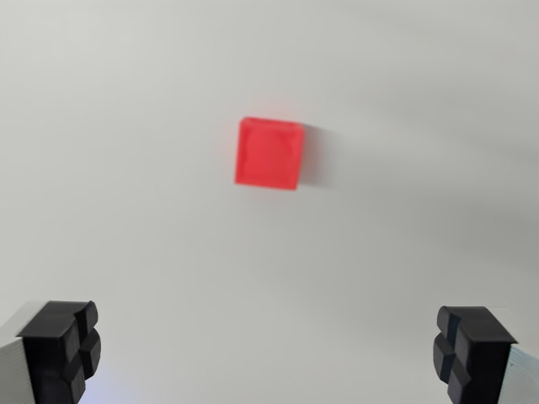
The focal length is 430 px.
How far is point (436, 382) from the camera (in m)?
0.476
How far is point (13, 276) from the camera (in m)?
0.441
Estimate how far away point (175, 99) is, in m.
0.393
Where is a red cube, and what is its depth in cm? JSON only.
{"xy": [268, 162], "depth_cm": 36.0}
